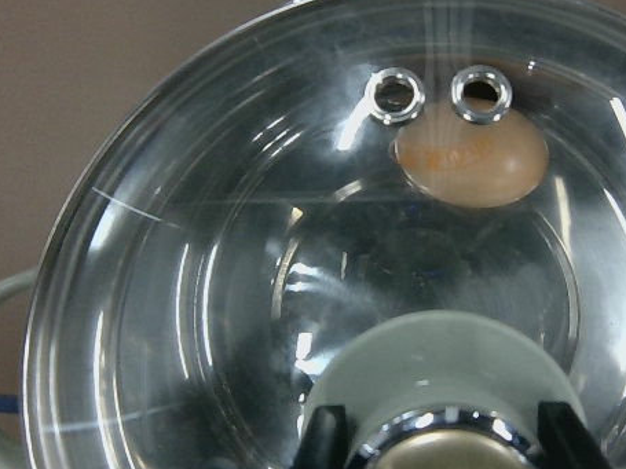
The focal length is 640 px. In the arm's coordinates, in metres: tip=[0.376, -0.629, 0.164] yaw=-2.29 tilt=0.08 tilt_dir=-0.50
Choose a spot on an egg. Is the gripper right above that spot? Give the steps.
Egg: at (469, 165)
Going straight down, the gripper lands at: (440, 442)
Offset right in the picture ≈ 0.016 m
Offset up in the picture ≈ 0.073 m
Picture right, in the arm's axes = (cos(yaw), sin(yaw)) = (cos(-2.29), sin(-2.29)) = (-0.659, -0.752)
Picture up, in the arm's axes = (-sin(yaw), cos(yaw)) = (0.752, -0.659)
Move = offset right · picture right + offset up · picture up = 0.016 · (-0.659, -0.752) + 0.073 · (0.752, -0.659) = (0.044, -0.060) m
Goal = tip + move = (0.376, -0.629) + (0.044, -0.060) = (0.420, -0.689) m
Distance to move = √(0.044² + (-0.060)²) = 0.074 m
Lined up (within 0.02 m)? 0.074 ≥ 0.02, so no
